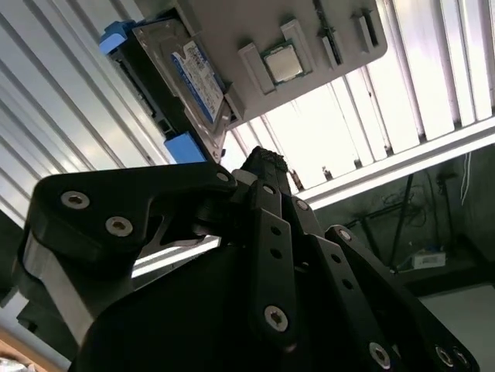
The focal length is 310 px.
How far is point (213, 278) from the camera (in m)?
0.076
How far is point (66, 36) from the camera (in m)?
0.328
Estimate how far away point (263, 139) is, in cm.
38.0
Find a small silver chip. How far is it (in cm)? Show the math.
Pixel: (282, 62)
Opposite edges: (277, 49), (290, 79)
Size in the image = sqrt((290 - 277)^2 + (79 - 49)^2) = 33 px
Real size: about 3.3 cm
Distance = focal length * real size / size in the image = 310 * 3.3 / 33 = 31.0 cm
